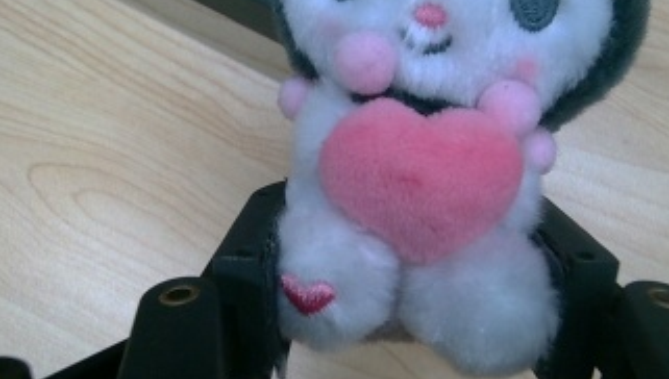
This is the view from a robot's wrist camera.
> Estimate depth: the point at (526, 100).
Close to 6.6 cm.
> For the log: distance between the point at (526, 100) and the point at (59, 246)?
Best guess: 17.9 cm.
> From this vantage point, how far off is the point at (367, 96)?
6.9 cm.
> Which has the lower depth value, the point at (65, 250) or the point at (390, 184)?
The point at (390, 184).
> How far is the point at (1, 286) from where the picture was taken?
The camera is 17.7 cm from the point at (1, 286).
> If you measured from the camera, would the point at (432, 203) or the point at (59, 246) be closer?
I'd say the point at (432, 203).
